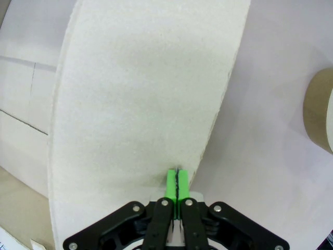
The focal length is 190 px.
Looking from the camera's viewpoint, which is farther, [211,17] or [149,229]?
[211,17]

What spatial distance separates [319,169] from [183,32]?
26.6 centimetres

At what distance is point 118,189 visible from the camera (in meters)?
0.129

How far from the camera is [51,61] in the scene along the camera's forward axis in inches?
8.00

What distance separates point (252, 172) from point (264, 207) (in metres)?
0.067

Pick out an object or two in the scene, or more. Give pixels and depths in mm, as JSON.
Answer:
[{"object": "tape roll", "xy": [318, 111], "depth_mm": 154}]

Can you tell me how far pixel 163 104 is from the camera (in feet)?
0.393

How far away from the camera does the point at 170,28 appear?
0.103 meters

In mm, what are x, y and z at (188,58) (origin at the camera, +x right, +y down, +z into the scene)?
(14, -45, 112)

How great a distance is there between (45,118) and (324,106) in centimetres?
34.7

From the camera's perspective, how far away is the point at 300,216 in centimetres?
22.4

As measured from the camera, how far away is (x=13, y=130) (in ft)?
0.776

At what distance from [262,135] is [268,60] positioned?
0.290ft

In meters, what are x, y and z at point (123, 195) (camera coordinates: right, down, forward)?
(-0.033, 0.049, 0.131)

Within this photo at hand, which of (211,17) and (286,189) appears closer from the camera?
(211,17)

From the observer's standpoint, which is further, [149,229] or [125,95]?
[125,95]

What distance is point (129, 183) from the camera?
12.9cm

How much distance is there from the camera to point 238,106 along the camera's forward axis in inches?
7.76
